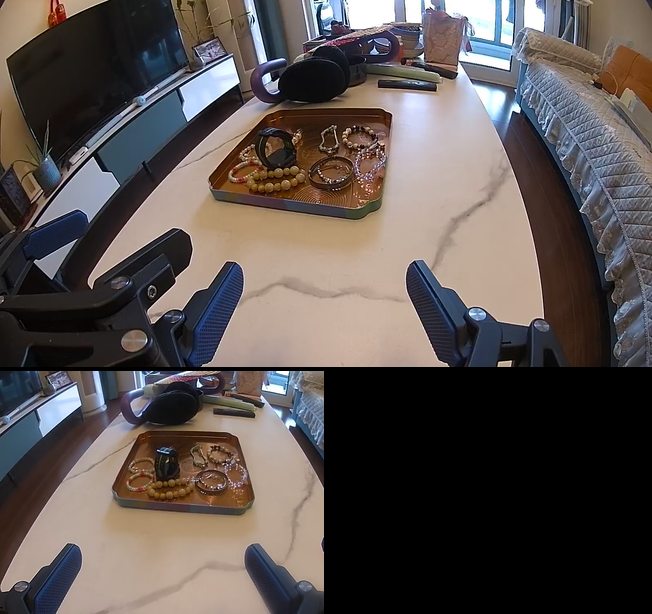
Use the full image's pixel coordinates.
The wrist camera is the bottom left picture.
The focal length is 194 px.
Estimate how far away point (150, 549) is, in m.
0.27
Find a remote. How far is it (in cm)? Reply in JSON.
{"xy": [234, 412], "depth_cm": 59.7}
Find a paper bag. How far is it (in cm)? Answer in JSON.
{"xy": [249, 375], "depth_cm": 72.3}
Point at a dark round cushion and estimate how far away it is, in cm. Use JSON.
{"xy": [173, 407], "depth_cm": 48.7}
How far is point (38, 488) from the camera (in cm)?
103.9
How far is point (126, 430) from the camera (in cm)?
55.4
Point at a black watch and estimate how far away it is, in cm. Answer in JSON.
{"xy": [167, 464], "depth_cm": 34.0}
